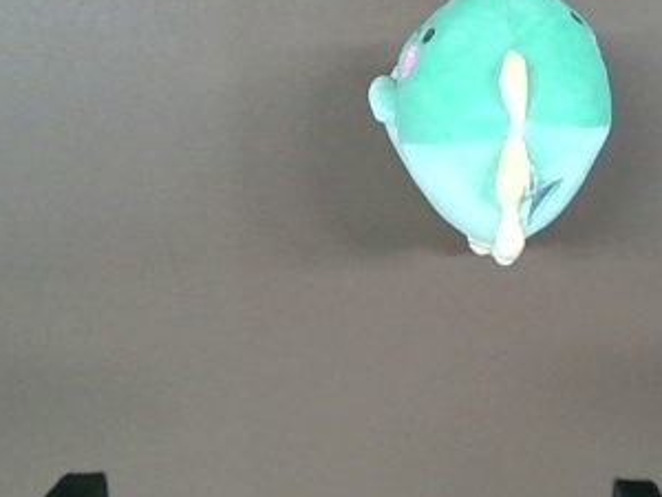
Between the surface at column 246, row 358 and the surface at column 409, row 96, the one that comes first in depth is the surface at column 409, row 96.
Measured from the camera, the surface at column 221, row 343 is 588 mm away.
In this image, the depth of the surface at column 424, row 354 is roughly 572 mm.
